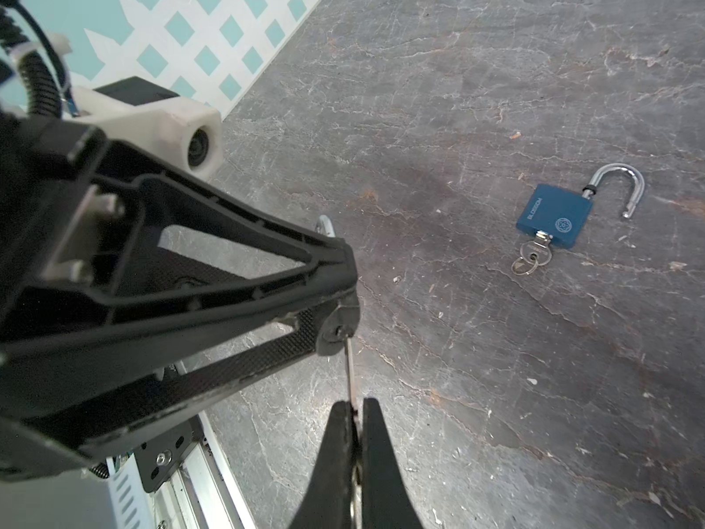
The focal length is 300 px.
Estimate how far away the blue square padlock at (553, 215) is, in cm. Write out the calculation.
Physical span ≈ 3.4 cm
Edge pixels: (545, 233), (566, 190)
Span in pixels = √((566 - 545)² + (233 - 190)²) = 48 px
Distance from the camera = focal length × physical span / span in pixels = 300 × 3.4 / 48 = 21.2 cm
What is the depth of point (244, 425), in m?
0.27
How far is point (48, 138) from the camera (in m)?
0.07
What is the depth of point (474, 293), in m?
0.23
